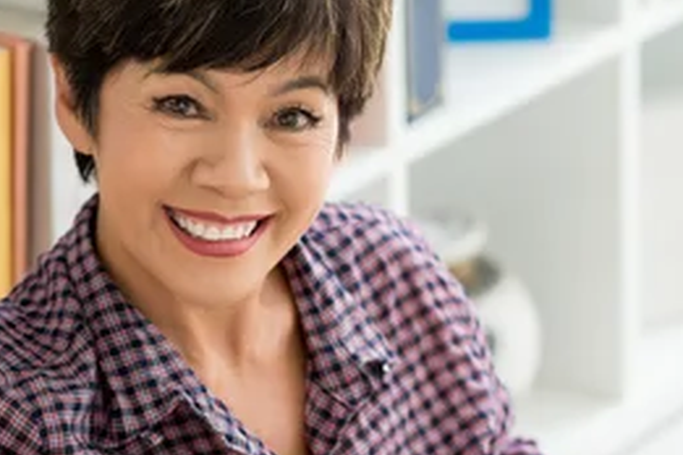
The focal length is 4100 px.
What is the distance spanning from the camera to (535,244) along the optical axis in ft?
16.9

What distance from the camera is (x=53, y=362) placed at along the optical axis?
9.35ft

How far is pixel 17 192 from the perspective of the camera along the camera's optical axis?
374 cm

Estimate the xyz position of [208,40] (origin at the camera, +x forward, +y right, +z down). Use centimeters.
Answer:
(275, -9, -13)

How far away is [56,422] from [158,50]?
262mm

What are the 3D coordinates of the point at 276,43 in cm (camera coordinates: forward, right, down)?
(277, -4, -12)

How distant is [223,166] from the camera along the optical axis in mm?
2832

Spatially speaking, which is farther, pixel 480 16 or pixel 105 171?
pixel 480 16

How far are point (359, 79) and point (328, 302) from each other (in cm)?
28

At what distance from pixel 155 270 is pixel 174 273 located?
0.02m

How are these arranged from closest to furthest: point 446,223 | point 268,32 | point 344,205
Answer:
1. point 268,32
2. point 344,205
3. point 446,223

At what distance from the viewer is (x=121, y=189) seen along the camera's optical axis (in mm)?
2868

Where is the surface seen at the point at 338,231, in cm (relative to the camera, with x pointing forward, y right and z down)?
(321, 0, 0)

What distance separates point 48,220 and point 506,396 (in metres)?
0.61

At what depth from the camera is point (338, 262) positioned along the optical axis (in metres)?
3.19

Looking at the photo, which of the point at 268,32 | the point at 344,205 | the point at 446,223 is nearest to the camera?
the point at 268,32

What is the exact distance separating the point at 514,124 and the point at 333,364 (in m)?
2.08

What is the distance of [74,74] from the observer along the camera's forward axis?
9.46ft

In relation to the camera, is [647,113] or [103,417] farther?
[647,113]

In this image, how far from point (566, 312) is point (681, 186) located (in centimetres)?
38

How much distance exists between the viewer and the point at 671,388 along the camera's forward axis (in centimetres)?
528

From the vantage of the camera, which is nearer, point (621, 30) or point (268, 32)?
point (268, 32)

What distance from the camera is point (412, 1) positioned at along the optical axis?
444 centimetres
